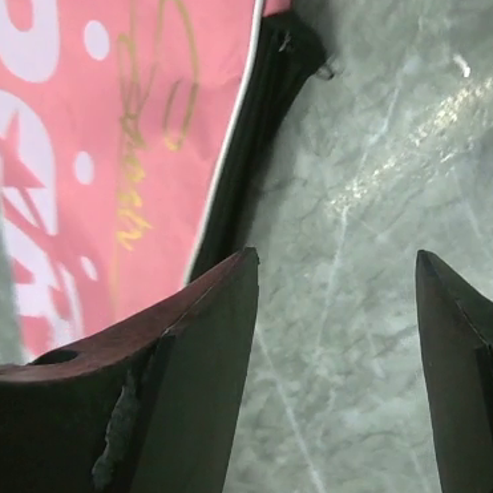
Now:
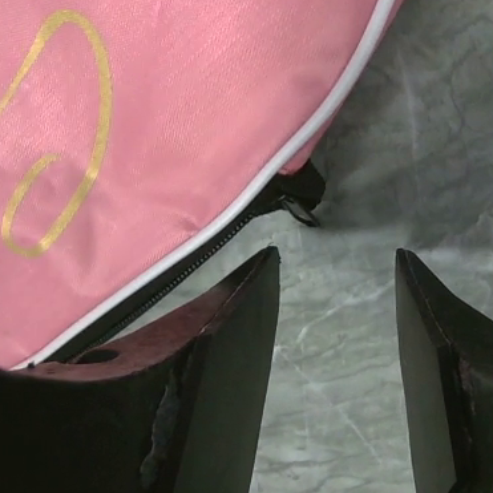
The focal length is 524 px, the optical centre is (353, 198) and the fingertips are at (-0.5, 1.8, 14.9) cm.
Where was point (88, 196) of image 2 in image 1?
[196, 96]
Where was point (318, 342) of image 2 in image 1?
[368, 190]
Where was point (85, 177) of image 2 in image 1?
[193, 84]
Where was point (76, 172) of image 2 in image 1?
[189, 83]
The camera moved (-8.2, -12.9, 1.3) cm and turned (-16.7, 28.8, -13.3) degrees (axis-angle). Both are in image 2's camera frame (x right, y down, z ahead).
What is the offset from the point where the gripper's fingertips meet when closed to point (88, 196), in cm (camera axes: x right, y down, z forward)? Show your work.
Same point in image 1: (196, 96)
Lens distortion: small
With the camera's turn undone = (196, 96) rotated by (16.7, -28.8, 13.3) degrees = (-165, -254)
Parallax in y = -254 − 196 = -450 px
Pixels from centre = -254 − 198 = -452 px
Depth = (focal length × move down − pixels from centre × move ahead) / parallax = (524 × (-12.9) − (-452) × 1.3) / (-450) = (-6759.6 − (-587.6)) / (-450) = -6172 / (-450) = 13.7 cm
Right of the camera = (x − centre x) × depth / focal length = (88 − 353) × 13.7 / 524 = -6.9 cm
Down from the camera = (y − centre y) × depth / focal length = (196 − 198) × 13.7 / 524 = -0.1 cm
From the fingertips = (right, down, depth) − fingertips = (-6.9, -0.1, 13.7) − (-0.5, 1.8, 14.9) = (-6.4, -1.9, -1.2) cm
Between the fingers? no
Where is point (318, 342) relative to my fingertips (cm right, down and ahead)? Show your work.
Same point in image 1: (368, 190)
Lens distortion: small
With the camera's turn undone = (368, 190) rotated by (16.7, -28.8, 13.3) degrees = (100, -12)
Parallax in y = -12 − 342 = -354 px
Pixels from centre = -12 − 198 = -210 px
Depth = (focal length × move down − pixels from centre × move ahead) / parallax = (524 × (-12.9) − (-210) × 1.3) / (-354) = (-6759.6 − (-273)) / (-354) = -6486.6 / (-354) = 18.3 cm
Right of the camera = (x − centre x) × depth / focal length = (318 − 353) × 18.3 / 524 = -1.2 cm
Down from the camera = (y − centre y) × depth / focal length = (342 − 198) × 18.3 / 524 = 5.0 cm
From the fingertips = (right, down, depth) − fingertips = (-1.2, 5.0, 18.3) − (-0.5, 1.8, 14.9) = (-0.7, 3.2, 3.4) cm
Between the fingers? no
